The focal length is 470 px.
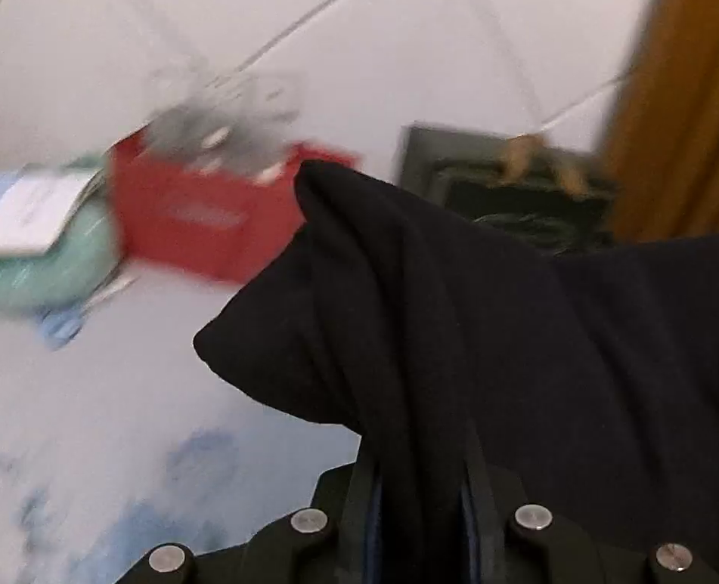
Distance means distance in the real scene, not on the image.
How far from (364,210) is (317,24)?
0.674 m

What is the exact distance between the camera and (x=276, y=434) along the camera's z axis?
1.284 feet

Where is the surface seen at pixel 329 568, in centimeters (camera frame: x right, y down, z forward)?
(-0.6, 4.7, 7.0)

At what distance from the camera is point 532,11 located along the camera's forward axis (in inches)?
26.48

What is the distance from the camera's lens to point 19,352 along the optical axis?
0.400m

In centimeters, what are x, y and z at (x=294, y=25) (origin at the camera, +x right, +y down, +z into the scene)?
(-11.2, -41.8, 64.5)

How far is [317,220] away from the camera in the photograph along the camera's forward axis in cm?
11.5

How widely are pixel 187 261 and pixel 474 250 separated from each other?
0.450 meters

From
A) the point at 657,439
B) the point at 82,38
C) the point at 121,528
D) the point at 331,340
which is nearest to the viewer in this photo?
the point at 331,340

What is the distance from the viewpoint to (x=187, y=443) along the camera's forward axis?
368mm

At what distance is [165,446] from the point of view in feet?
1.183

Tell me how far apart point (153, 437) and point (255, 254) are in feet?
0.730

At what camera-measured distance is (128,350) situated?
17.11 inches

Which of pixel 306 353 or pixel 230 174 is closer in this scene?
pixel 306 353

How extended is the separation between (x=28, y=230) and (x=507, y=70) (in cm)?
77.6

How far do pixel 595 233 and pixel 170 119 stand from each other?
0.545m

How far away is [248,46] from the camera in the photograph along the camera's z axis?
2.143 ft

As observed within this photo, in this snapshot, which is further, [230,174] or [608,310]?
[230,174]

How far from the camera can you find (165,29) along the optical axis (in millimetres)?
602

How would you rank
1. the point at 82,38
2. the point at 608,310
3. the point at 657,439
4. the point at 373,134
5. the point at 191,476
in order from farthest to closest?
the point at 373,134 → the point at 82,38 → the point at 191,476 → the point at 608,310 → the point at 657,439

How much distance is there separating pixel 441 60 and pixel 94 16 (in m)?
0.589

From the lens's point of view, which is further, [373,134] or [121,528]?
[373,134]

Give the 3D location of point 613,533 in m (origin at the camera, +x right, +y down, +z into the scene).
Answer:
(0.082, 0.080, 0.122)
